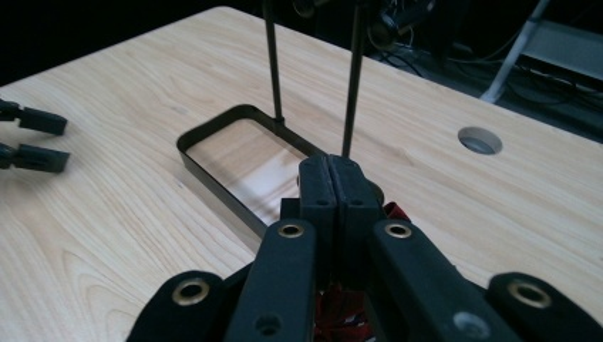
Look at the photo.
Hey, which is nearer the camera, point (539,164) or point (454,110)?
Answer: point (539,164)
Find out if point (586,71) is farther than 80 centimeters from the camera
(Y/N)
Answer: Y
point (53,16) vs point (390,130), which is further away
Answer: point (53,16)
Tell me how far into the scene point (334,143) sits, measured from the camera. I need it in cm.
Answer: 35.6 centimeters
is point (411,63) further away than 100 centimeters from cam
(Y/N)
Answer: Y
